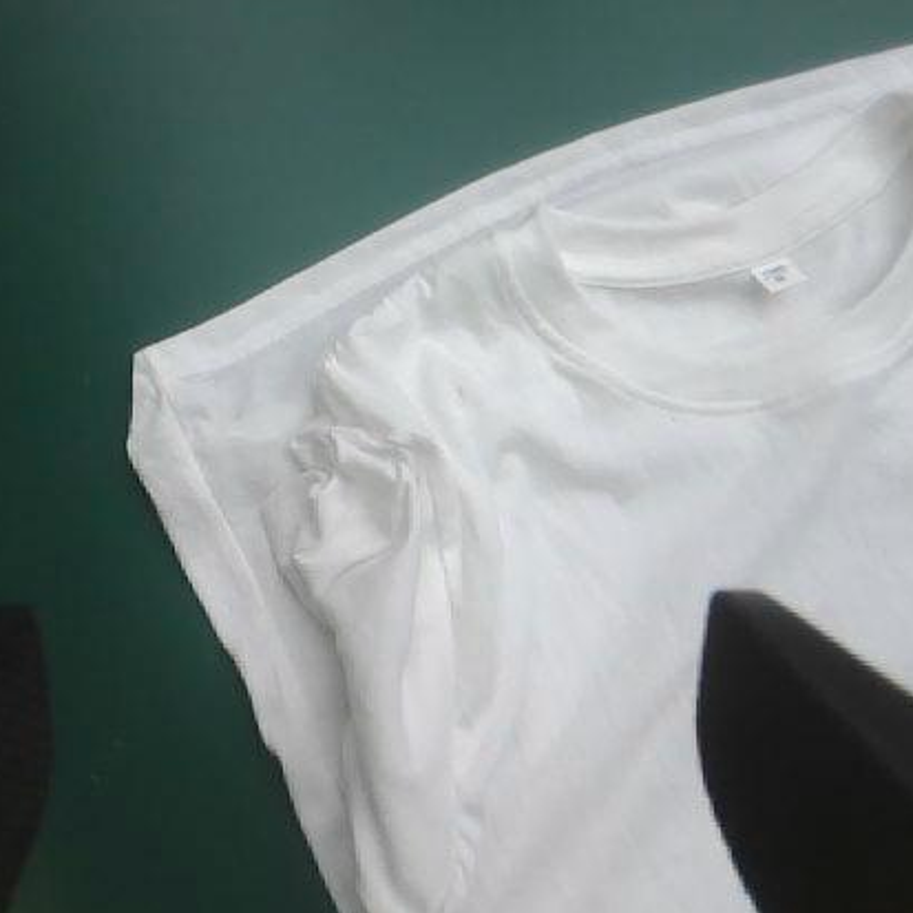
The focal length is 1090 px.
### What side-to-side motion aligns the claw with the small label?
About 16.1 centimetres to the right, I think.

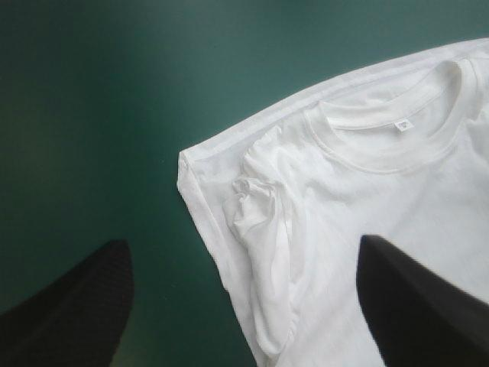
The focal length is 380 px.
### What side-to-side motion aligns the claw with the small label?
About 17.7 centimetres to the right, I think.

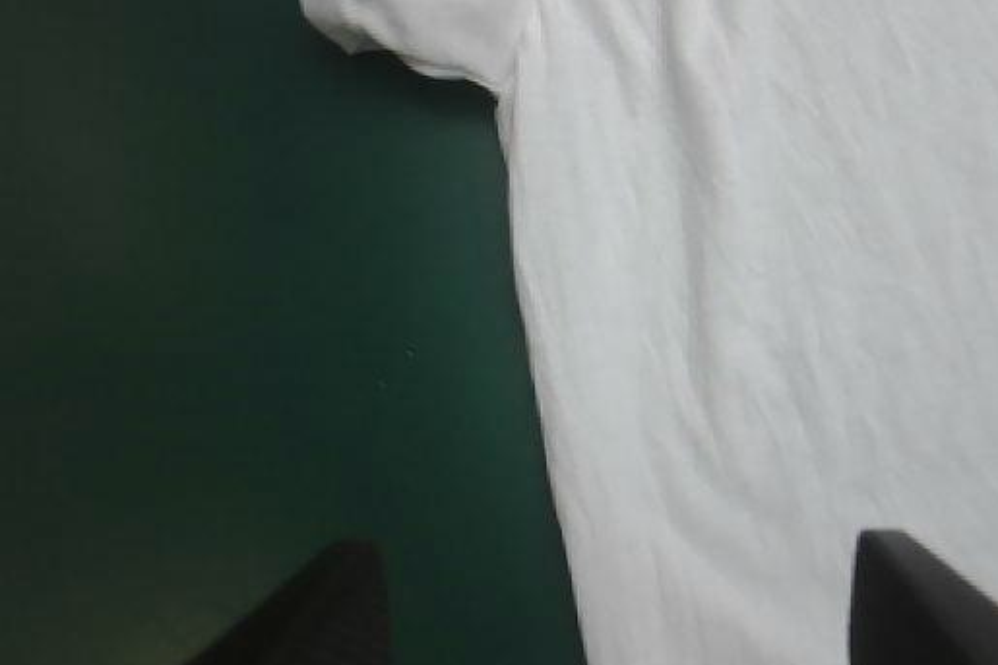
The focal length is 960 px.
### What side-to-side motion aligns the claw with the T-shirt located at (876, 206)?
About 8.7 centimetres to the right, I think.

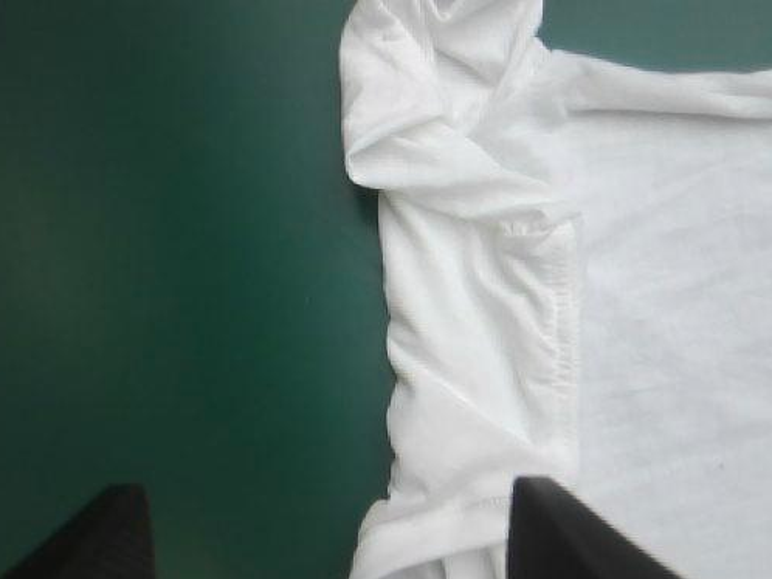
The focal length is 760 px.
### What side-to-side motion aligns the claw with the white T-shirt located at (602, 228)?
About 12.6 centimetres to the right, I think.

